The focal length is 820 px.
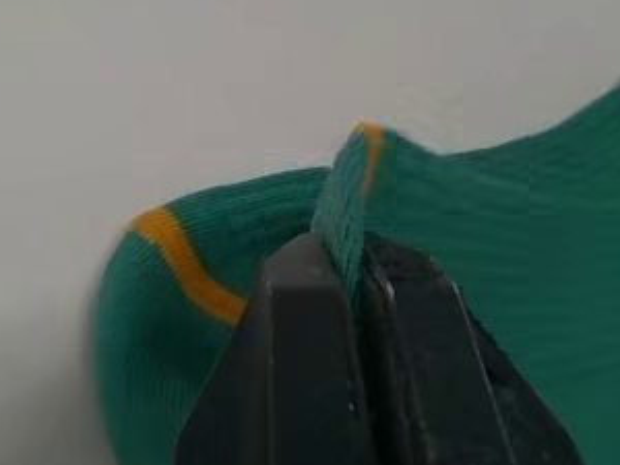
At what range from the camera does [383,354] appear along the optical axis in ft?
0.234

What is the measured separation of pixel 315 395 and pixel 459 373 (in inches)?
0.48

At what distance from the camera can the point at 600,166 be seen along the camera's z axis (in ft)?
0.606

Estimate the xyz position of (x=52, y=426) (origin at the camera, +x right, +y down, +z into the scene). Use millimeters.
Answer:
(-36, 27, 115)

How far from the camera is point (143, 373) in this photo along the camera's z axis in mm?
119

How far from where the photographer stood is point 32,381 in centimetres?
11.7

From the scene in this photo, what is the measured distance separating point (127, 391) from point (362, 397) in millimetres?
61

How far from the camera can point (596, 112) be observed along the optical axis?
20.4 cm

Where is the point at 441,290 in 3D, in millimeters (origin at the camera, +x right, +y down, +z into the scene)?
(12, 5, 77)

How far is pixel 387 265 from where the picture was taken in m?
0.081

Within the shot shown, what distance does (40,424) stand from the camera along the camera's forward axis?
0.115m

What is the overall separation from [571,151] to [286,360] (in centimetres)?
13.7

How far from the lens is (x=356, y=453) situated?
0.202ft

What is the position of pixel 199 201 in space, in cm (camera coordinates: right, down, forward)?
(-1.8, -0.5, 13.5)

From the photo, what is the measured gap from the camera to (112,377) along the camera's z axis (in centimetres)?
11.9
